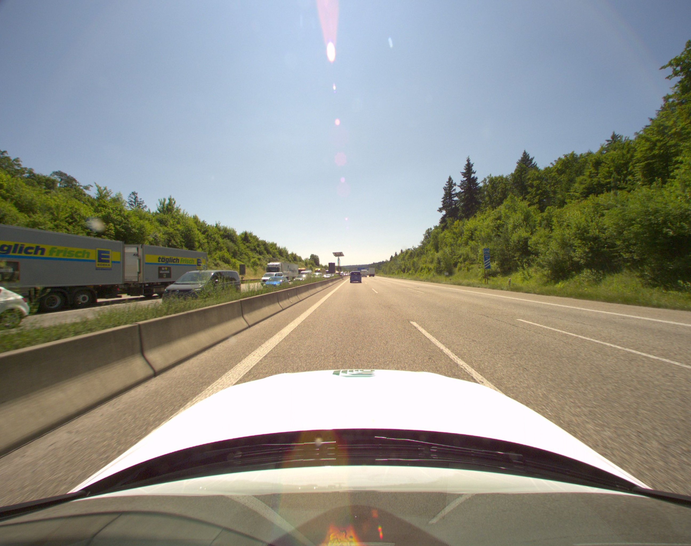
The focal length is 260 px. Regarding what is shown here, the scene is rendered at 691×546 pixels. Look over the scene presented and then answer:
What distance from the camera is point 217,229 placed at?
72897 mm

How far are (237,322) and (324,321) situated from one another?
251 centimetres

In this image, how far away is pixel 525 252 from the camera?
31760 millimetres

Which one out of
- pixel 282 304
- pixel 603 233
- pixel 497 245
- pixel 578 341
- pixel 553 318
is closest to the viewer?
pixel 578 341

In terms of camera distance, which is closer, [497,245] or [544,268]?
[544,268]

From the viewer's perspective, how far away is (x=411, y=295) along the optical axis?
55.9 ft

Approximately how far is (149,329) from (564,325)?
31.2 ft

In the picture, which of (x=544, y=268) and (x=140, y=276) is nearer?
(x=140, y=276)

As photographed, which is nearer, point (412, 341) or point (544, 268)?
point (412, 341)

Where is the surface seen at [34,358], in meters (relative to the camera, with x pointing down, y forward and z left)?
(0.88, 2.63, 3.21)

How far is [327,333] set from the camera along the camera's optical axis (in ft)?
21.2

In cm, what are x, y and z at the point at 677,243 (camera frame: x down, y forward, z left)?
(-149, 1389, -1757)

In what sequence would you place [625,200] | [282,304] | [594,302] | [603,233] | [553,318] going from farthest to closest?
[603,233] > [625,200] > [594,302] > [282,304] > [553,318]

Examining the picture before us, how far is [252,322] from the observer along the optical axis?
7643 mm

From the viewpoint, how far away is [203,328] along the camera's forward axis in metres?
5.47

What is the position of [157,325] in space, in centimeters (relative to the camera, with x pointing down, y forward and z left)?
(88, 427, 319)

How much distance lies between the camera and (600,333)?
20.2 ft

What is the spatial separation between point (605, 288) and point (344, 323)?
1742 cm

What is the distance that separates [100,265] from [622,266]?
32.7 m

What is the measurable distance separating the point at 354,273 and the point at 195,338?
36.0 metres

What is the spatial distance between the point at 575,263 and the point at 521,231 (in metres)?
9.37

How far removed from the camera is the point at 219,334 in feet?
19.1

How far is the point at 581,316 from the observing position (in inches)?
333
